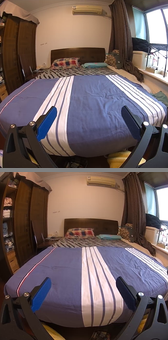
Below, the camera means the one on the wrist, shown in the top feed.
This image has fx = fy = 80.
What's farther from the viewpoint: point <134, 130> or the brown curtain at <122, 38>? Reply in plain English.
Between point <134, 130> and the brown curtain at <122, 38>, the one lying at greater depth is the brown curtain at <122, 38>.

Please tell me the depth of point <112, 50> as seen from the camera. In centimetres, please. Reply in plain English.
The range from the camera to point <112, 50> is 191.2 centimetres.

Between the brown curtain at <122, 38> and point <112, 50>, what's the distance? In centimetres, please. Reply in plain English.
The direct distance between the brown curtain at <122, 38> and point <112, 50> works out to 62.5 centimetres.

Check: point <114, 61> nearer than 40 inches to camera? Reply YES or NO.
NO

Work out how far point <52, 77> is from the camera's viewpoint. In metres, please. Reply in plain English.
Point <52, 77> sits 1.144 metres from the camera.

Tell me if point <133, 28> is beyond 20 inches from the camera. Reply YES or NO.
YES

